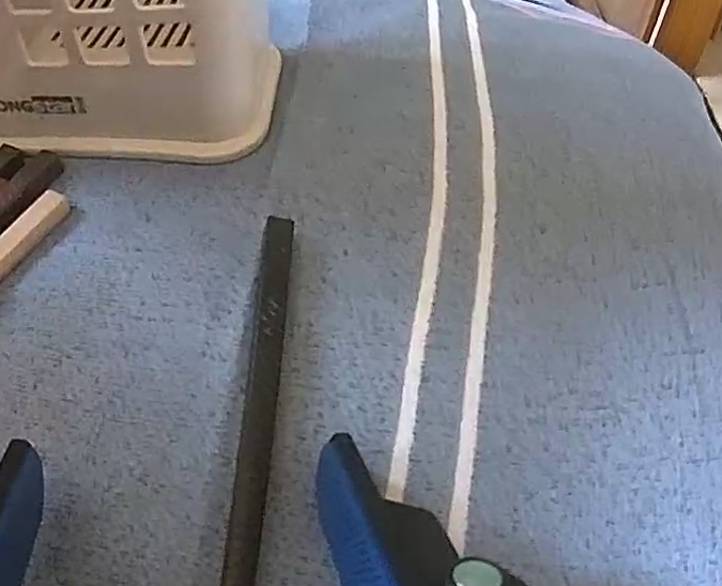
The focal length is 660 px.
camera to point 57,2 distance pls Answer: 13.7 cm
Compare the depth of point 631,460 and point 236,273; which is closer to the camera? Answer: point 631,460
Measure the straight-line distance from point 57,2 to point 543,308. Answer: 13.8 cm
Point 51,218 — depth? Answer: 15.7 cm
What's the z-distance of point 509,241 from the camera? Answer: 16.3 cm
What's the 3D distance point 236,273 to point 142,523? Answer: 6.3 cm
How far is point 142,523 from where the picture was taken? Answer: 11.7 cm
